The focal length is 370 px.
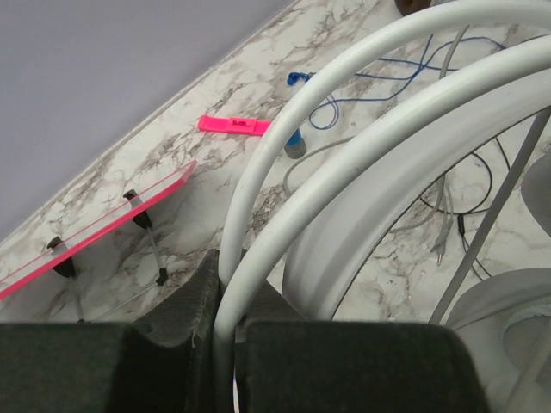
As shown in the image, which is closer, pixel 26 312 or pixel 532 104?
pixel 532 104

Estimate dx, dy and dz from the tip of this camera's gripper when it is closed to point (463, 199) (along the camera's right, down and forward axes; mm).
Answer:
(256, -30, 341)

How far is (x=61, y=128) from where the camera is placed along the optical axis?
61.1 cm

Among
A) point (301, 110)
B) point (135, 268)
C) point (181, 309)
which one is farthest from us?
point (135, 268)

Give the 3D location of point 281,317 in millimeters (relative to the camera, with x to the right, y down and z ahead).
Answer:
(1, 24, 81)

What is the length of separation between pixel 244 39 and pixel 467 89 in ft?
2.346

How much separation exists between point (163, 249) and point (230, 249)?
1.601 ft

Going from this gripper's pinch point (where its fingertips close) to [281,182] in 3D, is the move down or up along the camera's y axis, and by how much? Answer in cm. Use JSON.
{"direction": "up", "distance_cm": 5.6}

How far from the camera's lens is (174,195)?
0.605 m

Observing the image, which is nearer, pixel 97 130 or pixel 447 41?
pixel 447 41

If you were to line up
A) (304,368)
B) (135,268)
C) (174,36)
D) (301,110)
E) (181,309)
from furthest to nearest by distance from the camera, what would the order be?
(174,36) → (135,268) → (301,110) → (181,309) → (304,368)

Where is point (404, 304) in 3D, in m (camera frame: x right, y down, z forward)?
(0.153, 0.117, 0.454)

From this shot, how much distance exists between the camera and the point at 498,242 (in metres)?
0.458

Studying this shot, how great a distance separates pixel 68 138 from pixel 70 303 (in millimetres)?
284

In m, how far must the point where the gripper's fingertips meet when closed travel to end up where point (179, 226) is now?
0.450

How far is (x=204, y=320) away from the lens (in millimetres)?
79

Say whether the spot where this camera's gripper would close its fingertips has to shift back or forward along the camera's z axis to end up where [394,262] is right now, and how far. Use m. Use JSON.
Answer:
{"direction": "forward", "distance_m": 0.329}

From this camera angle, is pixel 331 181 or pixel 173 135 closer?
pixel 331 181

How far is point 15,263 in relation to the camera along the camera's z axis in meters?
0.631

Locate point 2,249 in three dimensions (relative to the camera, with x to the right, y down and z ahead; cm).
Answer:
(-51.1, 8.0, 65.7)

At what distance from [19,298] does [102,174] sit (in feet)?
0.833

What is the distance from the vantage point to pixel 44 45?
0.513 meters

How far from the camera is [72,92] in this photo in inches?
22.97

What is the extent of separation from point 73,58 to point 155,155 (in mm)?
195

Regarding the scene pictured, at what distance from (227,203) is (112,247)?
20.7 centimetres

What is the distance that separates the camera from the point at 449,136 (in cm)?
9.9

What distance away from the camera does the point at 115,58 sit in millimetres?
592
